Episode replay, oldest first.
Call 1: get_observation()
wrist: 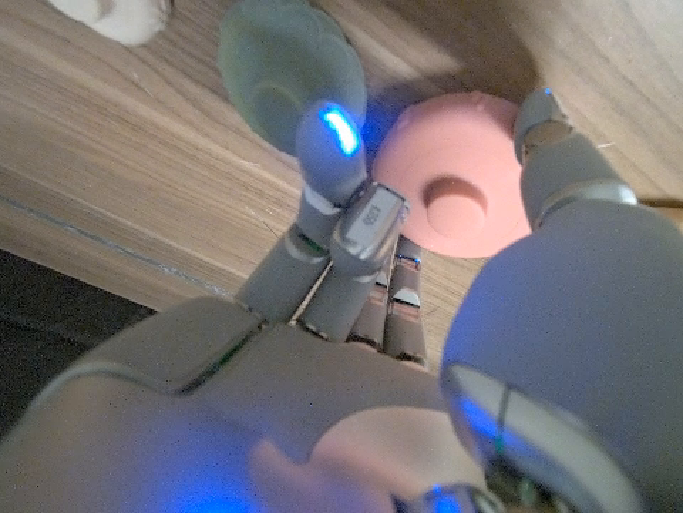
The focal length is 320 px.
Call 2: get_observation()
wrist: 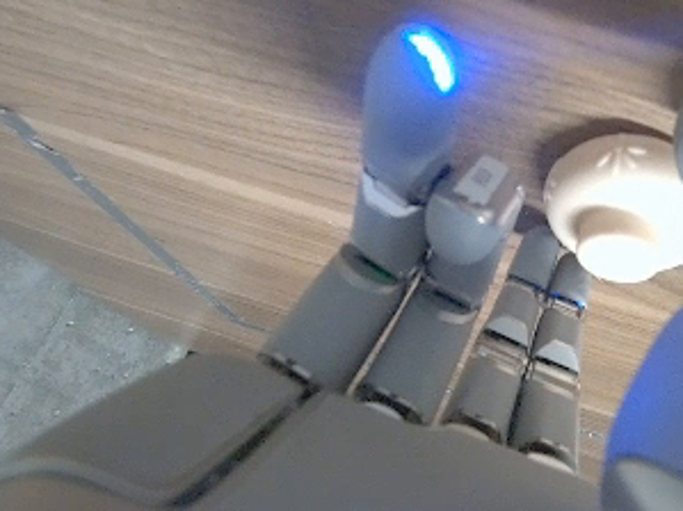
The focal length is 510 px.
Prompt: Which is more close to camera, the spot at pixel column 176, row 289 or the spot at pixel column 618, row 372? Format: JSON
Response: {"estimate": "spot at pixel column 618, row 372"}

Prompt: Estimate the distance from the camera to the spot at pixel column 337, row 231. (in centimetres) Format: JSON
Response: {"estimate_cm": 26.8}

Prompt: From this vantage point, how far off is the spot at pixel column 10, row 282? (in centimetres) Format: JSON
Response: {"estimate_cm": 62.8}

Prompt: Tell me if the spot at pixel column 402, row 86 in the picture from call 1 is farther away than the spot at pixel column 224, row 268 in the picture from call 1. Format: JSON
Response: {"estimate": false}

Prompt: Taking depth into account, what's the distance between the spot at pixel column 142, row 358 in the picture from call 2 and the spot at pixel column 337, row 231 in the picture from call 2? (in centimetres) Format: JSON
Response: {"estimate_cm": 61.4}

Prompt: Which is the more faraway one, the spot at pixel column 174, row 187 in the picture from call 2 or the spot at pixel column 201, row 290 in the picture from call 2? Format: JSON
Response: {"estimate": "spot at pixel column 201, row 290 in the picture from call 2"}

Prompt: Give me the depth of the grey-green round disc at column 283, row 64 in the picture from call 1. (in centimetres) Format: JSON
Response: {"estimate_cm": 12.7}

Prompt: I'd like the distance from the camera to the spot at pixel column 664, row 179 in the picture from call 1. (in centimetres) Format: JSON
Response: {"estimate_cm": 12.1}

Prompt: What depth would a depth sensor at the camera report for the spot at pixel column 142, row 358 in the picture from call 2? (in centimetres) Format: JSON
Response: {"estimate_cm": 80.6}

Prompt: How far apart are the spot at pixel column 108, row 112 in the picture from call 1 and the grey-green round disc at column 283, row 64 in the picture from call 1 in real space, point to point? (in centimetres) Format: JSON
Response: {"estimate_cm": 15.4}

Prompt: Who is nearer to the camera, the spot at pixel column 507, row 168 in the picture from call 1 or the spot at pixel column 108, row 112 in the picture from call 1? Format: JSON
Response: {"estimate": "spot at pixel column 507, row 168 in the picture from call 1"}

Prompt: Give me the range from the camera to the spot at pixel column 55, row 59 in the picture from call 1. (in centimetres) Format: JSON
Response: {"estimate_cm": 20.2}

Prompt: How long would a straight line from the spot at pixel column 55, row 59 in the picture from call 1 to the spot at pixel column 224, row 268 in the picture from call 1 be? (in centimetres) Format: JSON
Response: {"estimate_cm": 20.2}

